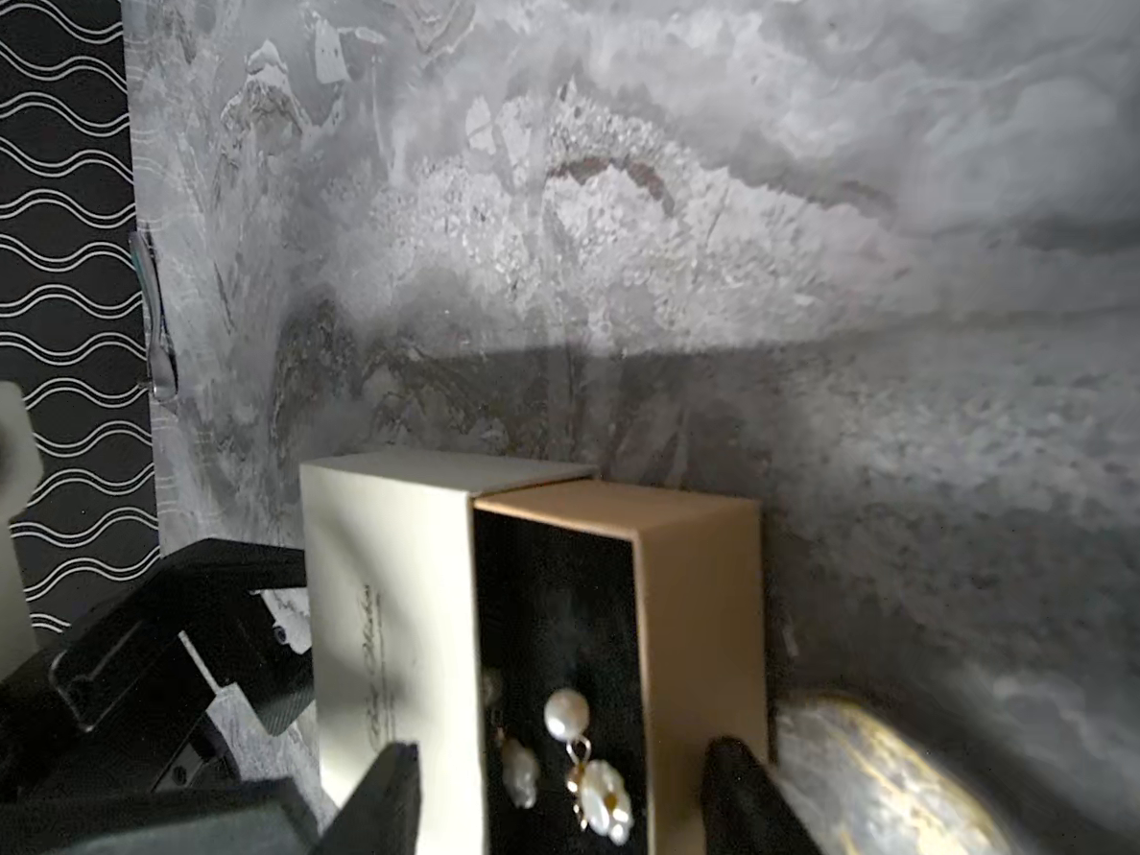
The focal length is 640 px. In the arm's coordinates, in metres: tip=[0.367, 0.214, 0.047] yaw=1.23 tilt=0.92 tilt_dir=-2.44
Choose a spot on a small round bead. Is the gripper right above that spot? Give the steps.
Small round bead: at (565, 710)
Spot straight below the gripper: (570, 780)
Offset right in the image ≈ -0.020 m
Offset up in the image ≈ -0.002 m
Image right, in the arm's axes = (cos(yaw), sin(yaw)) = (cos(1.23), sin(1.23)) = (0.334, 0.942)
Image up, in the arm's axes = (-sin(yaw), cos(yaw)) = (-0.942, 0.334)
Move = offset right × image right + offset up × image up = -0.020 × (0.334, 0.942) + (-0.002) × (-0.942, 0.334) = (-0.005, -0.020) m
Target = tip + move = (0.367, 0.214) + (-0.005, -0.020) = (0.362, 0.194) m
Distance to move = √((-0.005)² + (-0.020)²) = 0.021 m
Lined up (within 0.02 m)? 0.021 ≥ 0.02, so no
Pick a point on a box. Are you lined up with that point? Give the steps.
Box: at (417, 523)
Spot straight below the gripper: (570, 780)
Offset right in the image ≈ -0.053 m
Offset up in the image ≈ 0.027 m
Image right, in the arm's axes = (cos(yaw), sin(yaw)) = (cos(1.23), sin(1.23)) = (0.334, 0.942)
Image up, in the arm's axes = (-sin(yaw), cos(yaw)) = (-0.942, 0.334)
Move = offset right × image right + offset up × image up = -0.053 × (0.334, 0.942) + 0.027 × (-0.942, 0.334) = (-0.043, -0.041) m
Target = tip + move = (0.367, 0.214) + (-0.043, -0.041) = (0.324, 0.173) m
Distance to move = √((-0.043)² + (-0.041)²) = 0.059 m
Lined up (within 0.02 m)? 0.059 ≥ 0.02, so no
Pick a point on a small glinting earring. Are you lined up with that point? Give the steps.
Small glinting earring: at (520, 754)
Spot straight below the gripper: (570, 780)
Offset right in the image ≈ -0.036 m
Offset up in the image ≈ -0.018 m (measured parallel to the ground, though from here the point appears above the landing spot)
Image right, in the arm's axes = (cos(yaw), sin(yaw)) = (cos(1.23), sin(1.23)) = (0.334, 0.942)
Image up, in the arm's axes = (-sin(yaw), cos(yaw)) = (-0.942, 0.334)
Move = offset right × image right + offset up × image up = -0.036 × (0.334, 0.942) + (-0.018) × (-0.942, 0.334) = (0.005, -0.040) m
Target = tip + move = (0.367, 0.214) + (0.005, -0.040) = (0.372, 0.174) m
Distance to move = √(0.005² + (-0.040)²) = 0.040 m
Lined up (within 0.02 m)? 0.040 ≥ 0.02, so no
